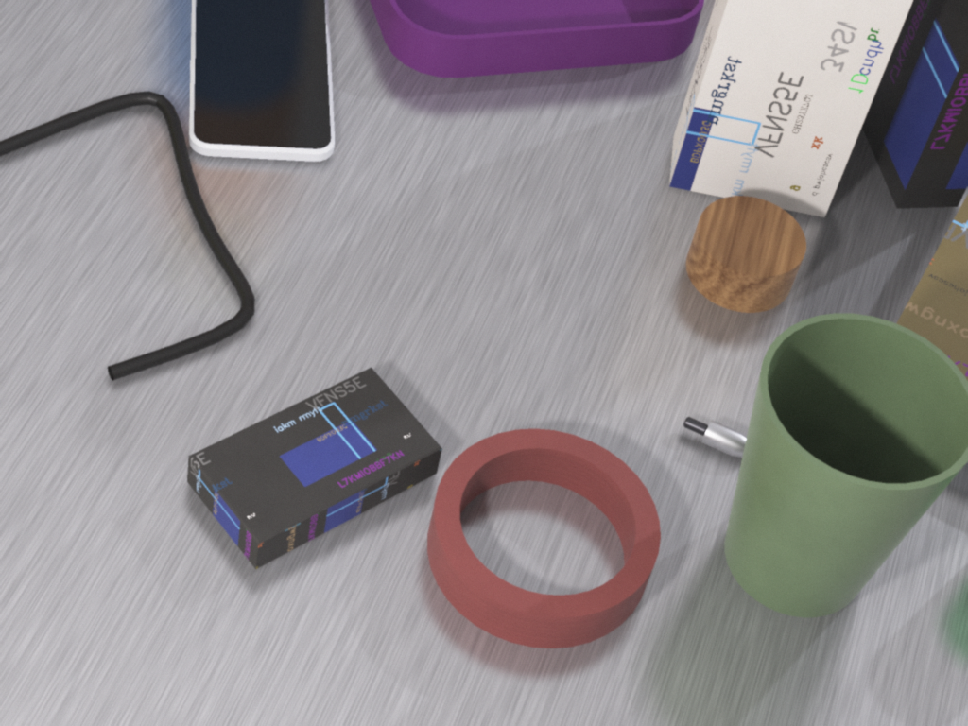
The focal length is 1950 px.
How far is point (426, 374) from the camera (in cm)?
89.9
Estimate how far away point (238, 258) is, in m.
0.928
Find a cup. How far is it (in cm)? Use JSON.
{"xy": [858, 427], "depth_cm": 84.3}
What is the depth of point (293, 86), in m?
0.998
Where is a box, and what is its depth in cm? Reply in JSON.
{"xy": [313, 466], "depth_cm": 83.1}
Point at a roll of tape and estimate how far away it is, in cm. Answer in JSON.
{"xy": [518, 604], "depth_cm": 79.7}
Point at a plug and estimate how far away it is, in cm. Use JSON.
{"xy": [718, 436], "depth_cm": 88.9}
